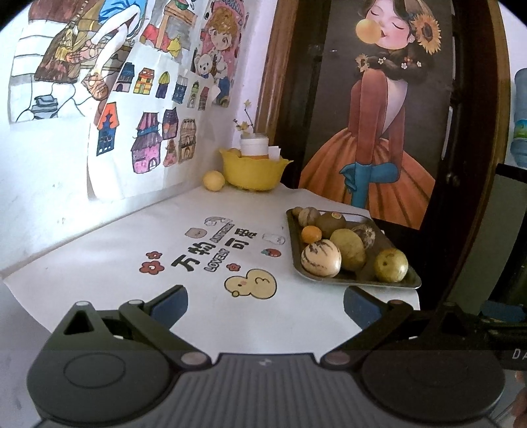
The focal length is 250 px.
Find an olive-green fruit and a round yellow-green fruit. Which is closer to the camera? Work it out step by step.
Olive-green fruit: pixel (348, 248), depth ~ 33.4 cm
Round yellow-green fruit: pixel (391, 265), depth ~ 30.1 cm
Compare the depths: 30.1 < 33.4
Answer: round yellow-green fruit
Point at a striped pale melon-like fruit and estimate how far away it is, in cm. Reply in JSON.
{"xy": [320, 262], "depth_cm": 30.5}
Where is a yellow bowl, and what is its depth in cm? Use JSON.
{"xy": [251, 173], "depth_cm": 64.1}
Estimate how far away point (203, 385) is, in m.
0.046
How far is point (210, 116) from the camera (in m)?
0.597
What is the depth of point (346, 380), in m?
0.047
